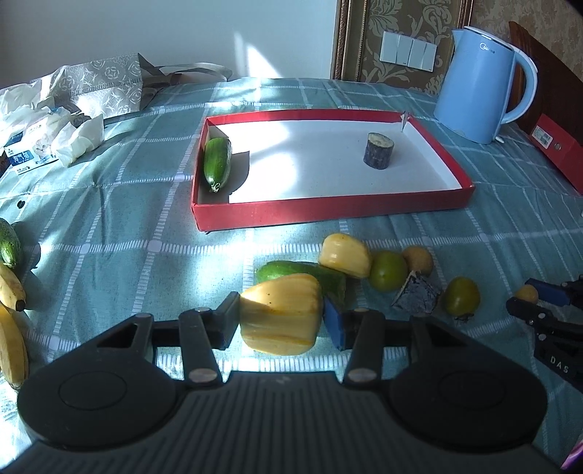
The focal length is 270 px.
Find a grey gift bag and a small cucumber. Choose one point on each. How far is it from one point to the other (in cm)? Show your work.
Grey gift bag: at (122, 84), depth: about 39.8 cm
Small cucumber: at (217, 150), depth: about 28.2 cm
Offset across the image: about 30.5 cm
Depth offset = 39.8 - 28.2 = 11.6 cm
Distance = sqrt(offset across the image^2 + depth offset^2) = sqrt(30.5^2 + 11.6^2) = 32.6 cm
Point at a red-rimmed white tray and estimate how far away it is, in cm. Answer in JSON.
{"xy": [298, 167], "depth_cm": 31.7}
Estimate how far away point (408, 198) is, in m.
0.25
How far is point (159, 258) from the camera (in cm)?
22.5
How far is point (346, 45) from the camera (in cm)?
55.3
